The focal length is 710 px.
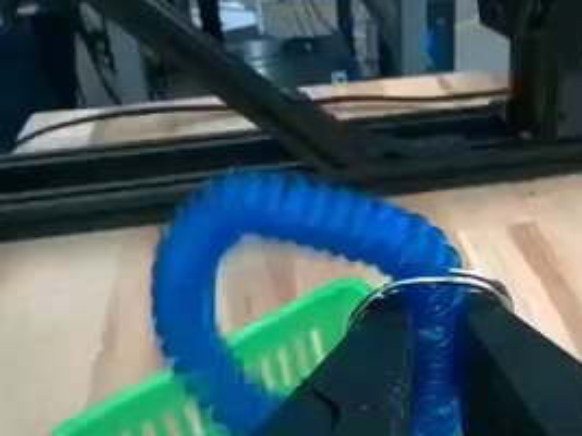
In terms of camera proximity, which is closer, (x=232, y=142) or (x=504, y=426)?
(x=504, y=426)

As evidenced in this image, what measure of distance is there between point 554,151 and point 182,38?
21.9 centimetres

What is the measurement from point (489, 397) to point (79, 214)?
357 mm

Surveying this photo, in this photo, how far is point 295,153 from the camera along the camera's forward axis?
40.2 cm

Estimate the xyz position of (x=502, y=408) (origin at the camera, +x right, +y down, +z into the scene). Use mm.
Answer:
(25, 22, 81)

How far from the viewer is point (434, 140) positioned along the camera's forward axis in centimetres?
43.6

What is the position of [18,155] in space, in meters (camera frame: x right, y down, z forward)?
(-0.163, -0.038, 0.454)

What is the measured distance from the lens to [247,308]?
1.111 feet

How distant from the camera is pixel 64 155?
45.6 centimetres

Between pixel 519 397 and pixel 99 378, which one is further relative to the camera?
pixel 99 378

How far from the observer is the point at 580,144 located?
1.324 feet

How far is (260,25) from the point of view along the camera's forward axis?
2.77m

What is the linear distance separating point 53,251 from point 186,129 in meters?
0.15

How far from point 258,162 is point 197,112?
0.12 m

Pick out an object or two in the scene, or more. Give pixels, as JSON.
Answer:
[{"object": "metal ring", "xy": [432, 282]}, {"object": "green bin", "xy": [177, 404]}]

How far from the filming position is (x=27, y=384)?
1.017 ft

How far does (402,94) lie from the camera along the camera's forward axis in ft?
1.75

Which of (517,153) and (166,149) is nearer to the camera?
(517,153)
